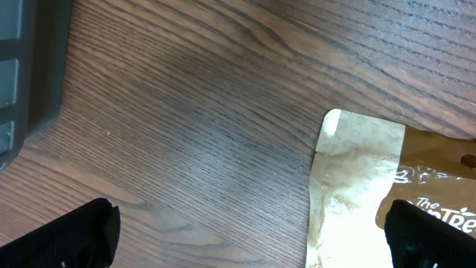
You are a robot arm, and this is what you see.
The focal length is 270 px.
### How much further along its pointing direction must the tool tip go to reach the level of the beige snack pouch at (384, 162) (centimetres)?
Approx. 6.0cm

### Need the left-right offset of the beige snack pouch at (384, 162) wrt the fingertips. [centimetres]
Right by 8.4cm

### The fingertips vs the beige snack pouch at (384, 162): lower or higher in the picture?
Lower

